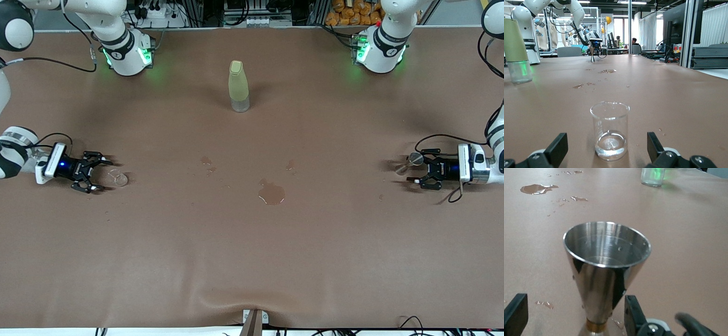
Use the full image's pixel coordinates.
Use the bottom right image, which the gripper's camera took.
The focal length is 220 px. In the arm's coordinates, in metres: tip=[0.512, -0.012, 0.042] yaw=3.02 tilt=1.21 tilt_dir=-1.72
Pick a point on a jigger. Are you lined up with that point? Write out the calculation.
Jigger: pixel (605, 259)
Going straight down, the gripper lands at: (575, 310)
Gap right in the image ≈ 0.018 m
Gap up in the image ≈ -0.006 m (measured parallel to the ground, though from here the point appears above the landing spot)
Image right, in the arm's axes = (cos(yaw), sin(yaw)) = (cos(3.02), sin(3.02)) = (-0.993, 0.121)
Image up, in the arm's axes = (-sin(yaw), cos(yaw)) = (-0.121, -0.993)
Move = gap right * image right + gap up * image up = 0.018 * (-0.993, 0.121) + (-0.006) * (-0.121, -0.993) = (-0.017, 0.008) m
Goal = tip + move = (0.512, -0.012) + (-0.017, 0.008) = (0.495, -0.004) m
Length of the move = sqrt((-0.017)^2 + 0.008^2) = 0.019 m
Lined up (within 0.02 m)? 0.019 < 0.02, so yes
